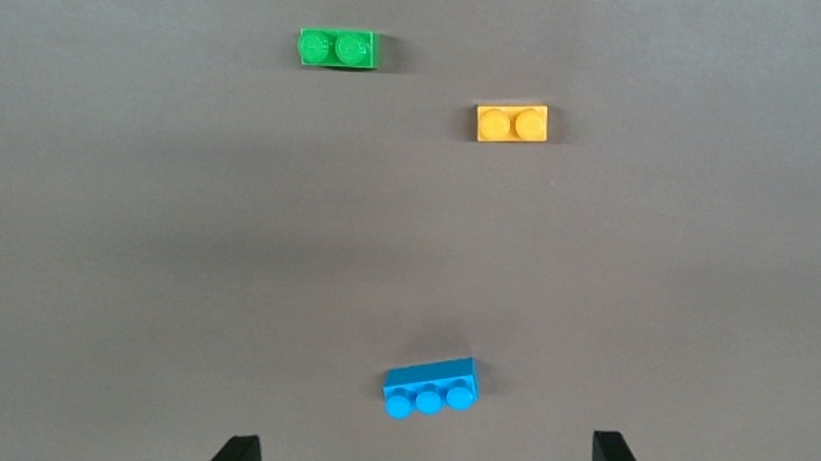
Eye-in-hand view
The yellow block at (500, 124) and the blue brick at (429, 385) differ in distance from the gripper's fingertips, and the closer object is the yellow block.
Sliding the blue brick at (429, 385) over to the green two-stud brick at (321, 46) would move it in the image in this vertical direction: up.
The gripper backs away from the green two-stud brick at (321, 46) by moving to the right.
